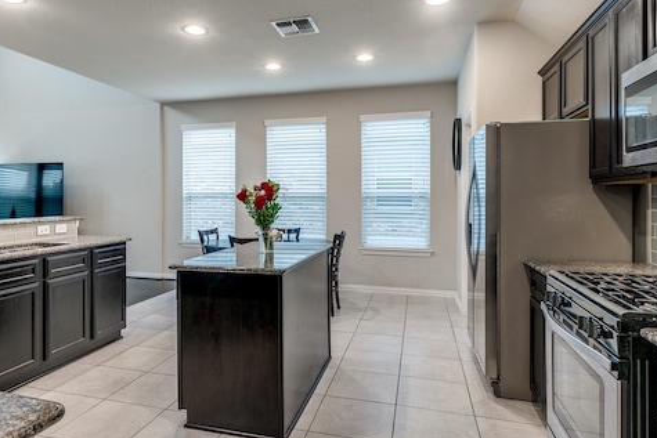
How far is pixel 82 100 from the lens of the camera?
6.76 metres

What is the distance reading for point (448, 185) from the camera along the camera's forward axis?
5761 millimetres

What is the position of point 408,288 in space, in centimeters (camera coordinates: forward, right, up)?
(595, 103, -90)

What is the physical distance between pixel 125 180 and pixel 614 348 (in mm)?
6716

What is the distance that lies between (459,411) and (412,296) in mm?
3013

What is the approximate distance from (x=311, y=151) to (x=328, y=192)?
2.09ft

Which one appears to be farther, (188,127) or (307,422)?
(188,127)

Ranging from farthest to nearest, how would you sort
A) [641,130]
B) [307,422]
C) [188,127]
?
[188,127]
[307,422]
[641,130]

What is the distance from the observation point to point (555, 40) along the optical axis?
3591mm

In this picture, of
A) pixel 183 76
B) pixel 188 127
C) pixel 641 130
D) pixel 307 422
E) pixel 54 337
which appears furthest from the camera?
pixel 188 127

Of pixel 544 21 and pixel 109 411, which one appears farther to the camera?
pixel 544 21

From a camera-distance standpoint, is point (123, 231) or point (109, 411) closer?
point (109, 411)

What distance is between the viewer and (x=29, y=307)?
2958mm

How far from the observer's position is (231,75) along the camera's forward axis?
5060 mm

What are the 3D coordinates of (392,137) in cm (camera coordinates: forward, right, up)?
(590, 83, 110)

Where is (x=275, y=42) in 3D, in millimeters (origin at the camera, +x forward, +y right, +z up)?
(3983, -499, 1662)

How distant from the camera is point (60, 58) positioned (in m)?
4.17

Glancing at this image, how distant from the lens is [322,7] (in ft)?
10.7

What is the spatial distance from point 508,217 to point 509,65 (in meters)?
1.54

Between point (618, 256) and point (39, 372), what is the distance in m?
3.99

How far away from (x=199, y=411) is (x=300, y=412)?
0.61m

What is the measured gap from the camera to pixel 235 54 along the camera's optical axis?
14.1 ft

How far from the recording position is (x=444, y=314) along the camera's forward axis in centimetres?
503
